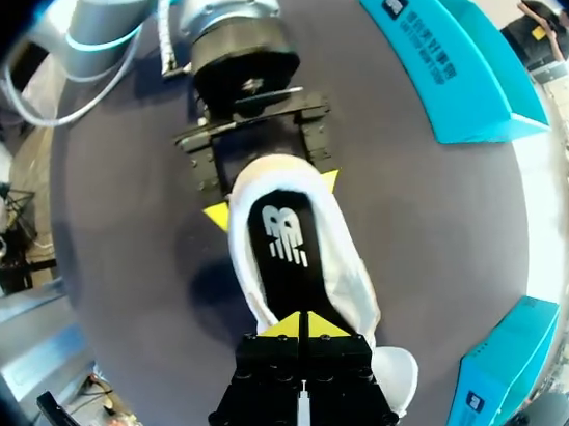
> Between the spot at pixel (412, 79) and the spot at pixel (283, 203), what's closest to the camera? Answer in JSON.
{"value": "spot at pixel (283, 203)"}
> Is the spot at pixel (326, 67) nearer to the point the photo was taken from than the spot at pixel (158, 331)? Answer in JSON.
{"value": false}
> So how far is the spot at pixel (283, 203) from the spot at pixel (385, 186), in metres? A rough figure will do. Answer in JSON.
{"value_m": 0.14}
